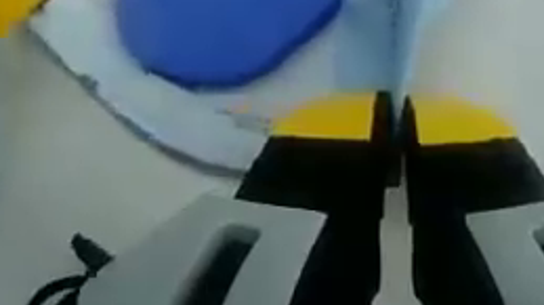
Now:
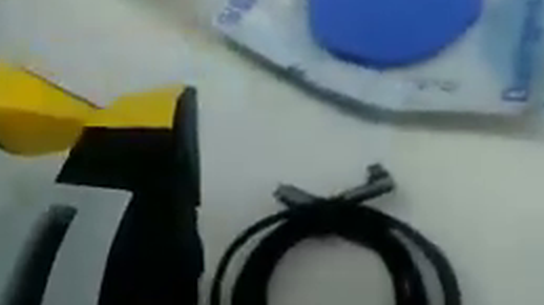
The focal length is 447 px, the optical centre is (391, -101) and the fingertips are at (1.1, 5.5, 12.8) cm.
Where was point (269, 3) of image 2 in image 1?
out of view
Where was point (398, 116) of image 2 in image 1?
[215, 165]
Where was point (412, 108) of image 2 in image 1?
[225, 156]
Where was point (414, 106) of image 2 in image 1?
[229, 153]
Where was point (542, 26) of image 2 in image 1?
[408, 29]
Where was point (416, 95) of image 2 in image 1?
[233, 136]
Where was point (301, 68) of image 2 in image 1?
[92, 81]
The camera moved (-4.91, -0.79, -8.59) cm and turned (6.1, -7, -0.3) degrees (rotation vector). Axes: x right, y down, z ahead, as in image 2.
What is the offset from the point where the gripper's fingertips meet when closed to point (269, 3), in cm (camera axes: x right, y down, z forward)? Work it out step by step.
Match in image 1: out of view, so can't triangulate
Depth ≈ 27.4 cm
Right of the camera ≈ -7.8 cm
Down from the camera ≈ 6.7 cm
Offset = (right, down, depth) - fingertips = (-7.8, 6.7, 27.4) - (1.1, 5.5, 12.8) = (-8.9, 1.2, 14.6) cm
Between the fingers? no
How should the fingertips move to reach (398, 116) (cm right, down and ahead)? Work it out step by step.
Match in image 1: (215, 165)
Lens distortion: too large to triangulate
Depth ≈ 20.8 cm
Right of the camera ≈ 0.3 cm
Down from the camera ≈ 11.1 cm
Offset = (right, down, depth) - fingertips = (0.3, 11.1, 20.8) - (1.1, 5.5, 12.8) = (-0.8, 5.6, 8.0) cm
Between the fingers? no
